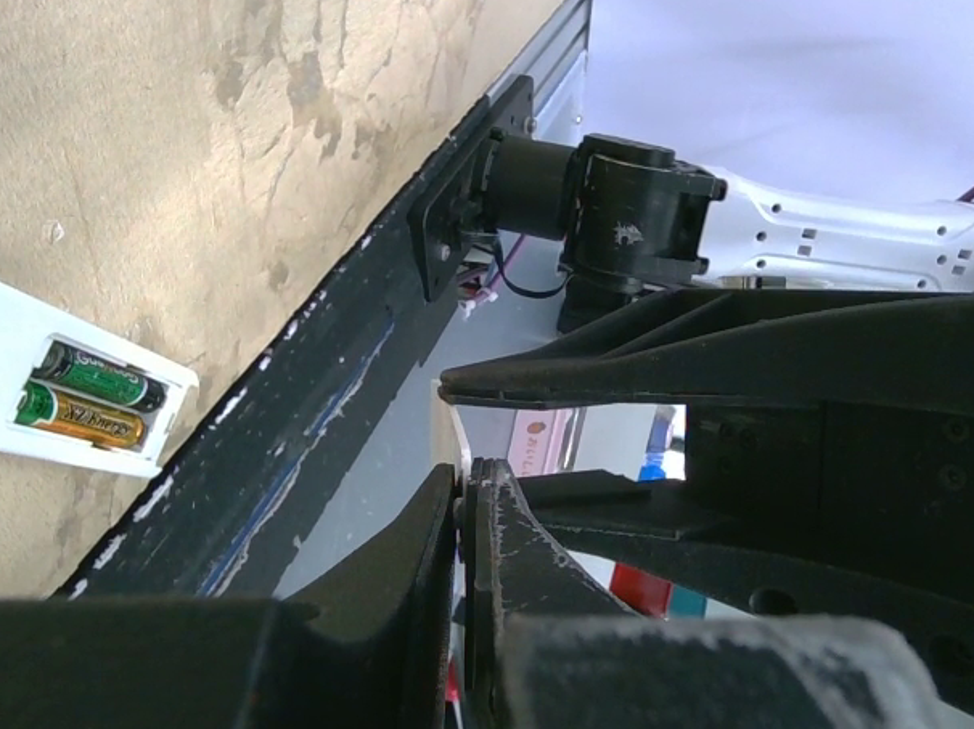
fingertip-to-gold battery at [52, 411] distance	0.107 m
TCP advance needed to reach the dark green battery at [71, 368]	0.031 m
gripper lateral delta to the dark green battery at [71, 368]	0.102 m left
